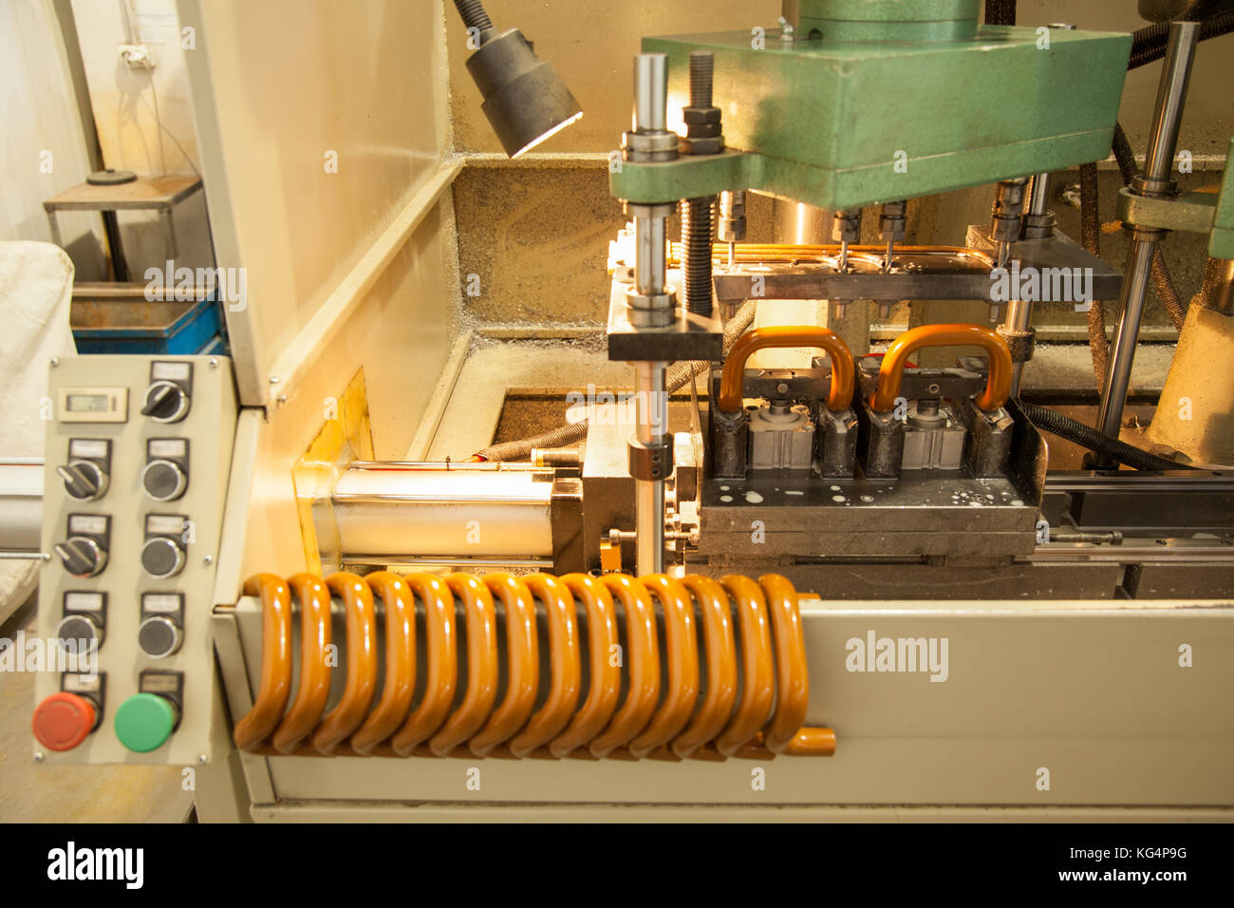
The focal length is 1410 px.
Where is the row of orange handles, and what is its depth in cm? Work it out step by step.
Position in the image: (604, 719)
Edges: (263, 665), (806, 670)
Span in the image = √((806 − 263)² + (670 − 665)²) = 543 px
Physical span ≈ 40.1 cm
Distance from the camera = focal length × physical span ÷ span in the image = 1410 × 40.1 ÷ 543 = 104.1 cm
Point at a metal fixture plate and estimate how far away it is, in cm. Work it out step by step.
Position in the image: (662, 339)
Edges: (607, 329), (723, 344)
Span in the image = √((723 − 607)² + (344 − 329)²) = 117 px
Physical span ≈ 8.8 cm
Distance from the camera = focal length × physical span ÷ span in the image = 1410 × 8.8 ÷ 117 = 106.1 cm
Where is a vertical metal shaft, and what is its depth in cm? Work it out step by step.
Position in the image: (653, 291)
Edges: (649, 572), (653, 53)
Span in the image = √((653 − 649)² + (572 − 53)²) = 519 px
Physical span ≈ 39.5 cm
Distance from the camera = focal length × physical span ÷ span in the image = 1410 × 39.5 ÷ 519 = 107.3 cm
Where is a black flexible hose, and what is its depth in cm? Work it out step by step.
Position in the image: (1094, 439)
Edges: (1019, 407), (1193, 468)
Span in the image = √((1193 − 1019)² + (468 − 407)²) = 184 px
Physical span ≈ 18.6 cm
Distance from the camera = focal length × physical span ÷ span in the image = 1410 × 18.6 ÷ 184 = 142.5 cm
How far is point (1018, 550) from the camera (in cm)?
118.8
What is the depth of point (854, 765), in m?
1.11
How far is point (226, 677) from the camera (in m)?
1.07
